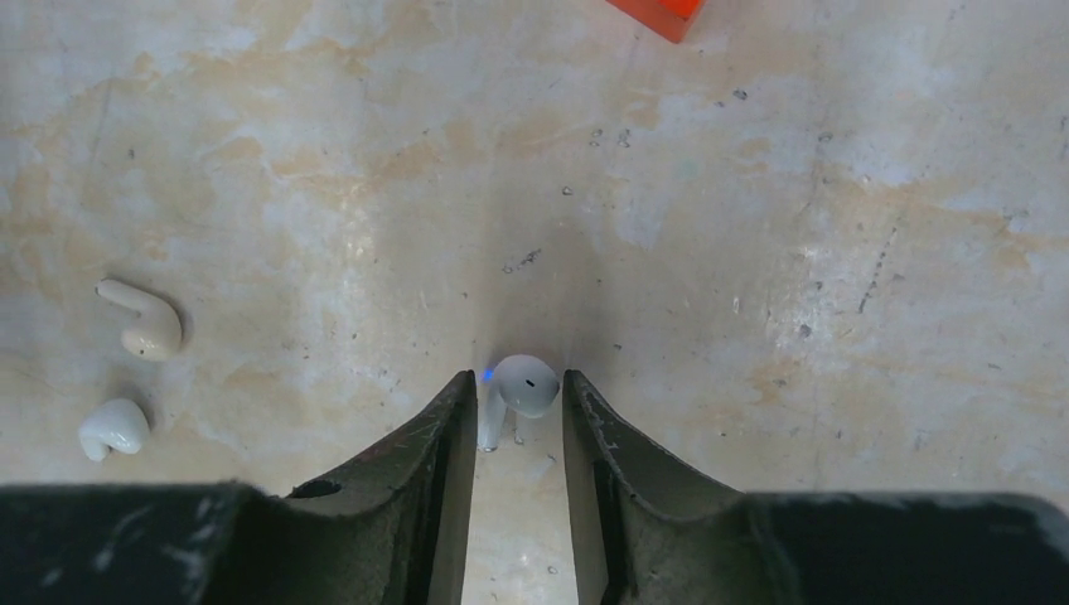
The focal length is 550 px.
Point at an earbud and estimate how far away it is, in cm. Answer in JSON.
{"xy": [154, 333], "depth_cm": 16.1}
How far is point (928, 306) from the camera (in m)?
0.132
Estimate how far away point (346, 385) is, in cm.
16.6
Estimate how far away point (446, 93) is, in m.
0.139
